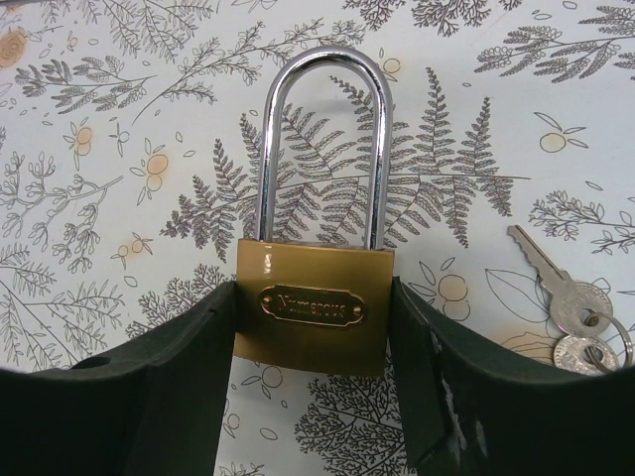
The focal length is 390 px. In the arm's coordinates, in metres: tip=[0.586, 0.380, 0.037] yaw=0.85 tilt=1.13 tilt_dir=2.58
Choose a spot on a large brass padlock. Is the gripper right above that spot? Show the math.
Large brass padlock: at (314, 299)
Where the gripper would land: (314, 292)
Error right in the picture ≈ 0.005 m
Error up in the picture ≈ -0.004 m
Picture right, in the arm's axes = (cos(yaw), sin(yaw)) = (cos(0.85), sin(0.85)) = (0.660, 0.751)
Picture up, in the arm's axes = (-sin(yaw), cos(yaw)) = (-0.751, 0.660)
Move = error right * picture right + error up * picture up = 0.005 * (0.660, 0.751) + (-0.004) * (-0.751, 0.660) = (0.006, 0.001) m
Goal = tip + move = (0.586, 0.380) + (0.006, 0.001) = (0.592, 0.381) m
Length of the move = sqrt(0.006^2 + 0.001^2) = 0.006 m
Lined up (within 0.02 m)? 0.006 < 0.02, so yes
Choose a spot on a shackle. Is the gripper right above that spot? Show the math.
Shackle: at (318, 57)
Where the gripper would land: (314, 292)
Error right in the picture ≈ 0.009 m
Error up in the picture ≈ 0.085 m
Picture right, in the arm's axes = (cos(yaw), sin(yaw)) = (cos(0.85), sin(0.85)) = (0.660, 0.751)
Picture up, in the arm's axes = (-sin(yaw), cos(yaw)) = (-0.751, 0.660)
Move = error right * picture right + error up * picture up = 0.009 * (0.660, 0.751) + 0.085 * (-0.751, 0.660) = (-0.058, 0.063) m
Goal = tip + move = (0.586, 0.380) + (-0.058, 0.063) = (0.528, 0.443) m
Length of the move = sqrt((-0.058)^2 + 0.063^2) = 0.086 m
Lined up (within 0.02 m)? 0.086 >= 0.02, so no
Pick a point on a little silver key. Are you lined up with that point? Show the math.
Little silver key: at (570, 359)
Where the gripper would land: (314, 292)
Error right in the picture ≈ 0.086 m
Error up in the picture ≈ -0.024 m
Picture right, in the arm's axes = (cos(yaw), sin(yaw)) = (cos(0.85), sin(0.85)) = (0.660, 0.751)
Picture up, in the arm's axes = (-sin(yaw), cos(yaw)) = (-0.751, 0.660)
Move = error right * picture right + error up * picture up = 0.086 * (0.660, 0.751) + (-0.024) * (-0.751, 0.660) = (0.075, 0.049) m
Goal = tip + move = (0.586, 0.380) + (0.075, 0.049) = (0.661, 0.429) m
Length of the move = sqrt(0.075^2 + 0.049^2) = 0.090 m
Lined up (within 0.02 m)? 0.090 >= 0.02, so no
